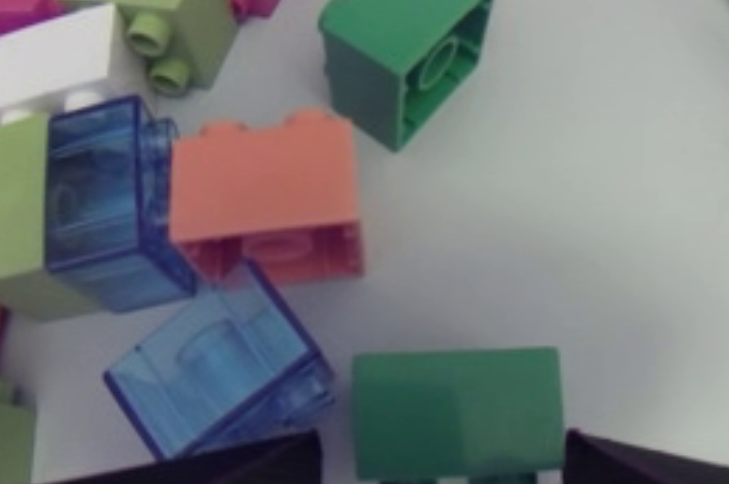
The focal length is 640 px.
<question>The dark green brick width? (Unit: millimetres) No need to be exact.</question>
<answer>22 mm</answer>
<question>If I'm looking through this camera, how far away is the dark green brick? (Unit: millimetres) No need to be exact.</question>
<answer>109 mm</answer>
<question>What's the overall length of the dark green brick? (Unit: millimetres) No need to be exact.</question>
<answer>37 mm</answer>
